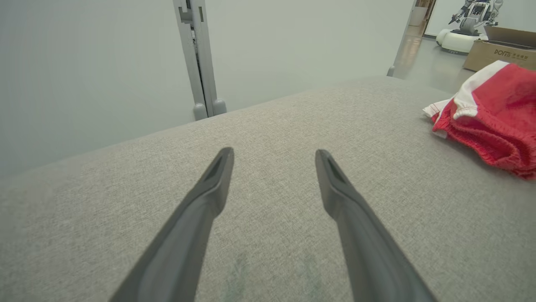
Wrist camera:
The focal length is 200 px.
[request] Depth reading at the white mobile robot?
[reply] 265.7 centimeters.
